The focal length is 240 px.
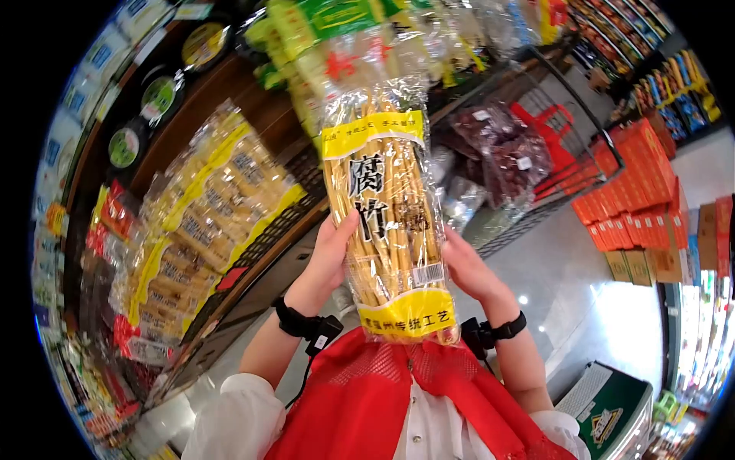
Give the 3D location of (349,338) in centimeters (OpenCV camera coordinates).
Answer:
(-7.8, 18.3, 44.1)

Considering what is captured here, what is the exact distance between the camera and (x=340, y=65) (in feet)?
1.303

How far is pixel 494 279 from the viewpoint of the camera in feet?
0.952

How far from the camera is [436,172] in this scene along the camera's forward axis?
0.670 m

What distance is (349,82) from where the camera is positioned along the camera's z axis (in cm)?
43.4

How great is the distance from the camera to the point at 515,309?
0.301 metres

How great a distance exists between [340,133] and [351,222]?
0.413ft

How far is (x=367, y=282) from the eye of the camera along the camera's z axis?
303mm

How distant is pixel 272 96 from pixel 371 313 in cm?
80.9

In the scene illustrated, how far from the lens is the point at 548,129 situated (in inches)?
22.76

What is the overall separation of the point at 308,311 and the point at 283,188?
431mm

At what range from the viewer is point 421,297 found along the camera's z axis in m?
0.292

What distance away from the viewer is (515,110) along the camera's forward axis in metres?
0.663

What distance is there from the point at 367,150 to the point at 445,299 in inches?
8.31

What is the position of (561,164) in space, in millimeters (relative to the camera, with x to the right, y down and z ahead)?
(577, -276, 603)

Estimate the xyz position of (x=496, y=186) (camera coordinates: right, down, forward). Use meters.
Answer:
(0.321, -0.181, 0.644)

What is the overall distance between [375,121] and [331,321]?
285mm

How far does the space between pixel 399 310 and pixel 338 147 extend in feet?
0.753
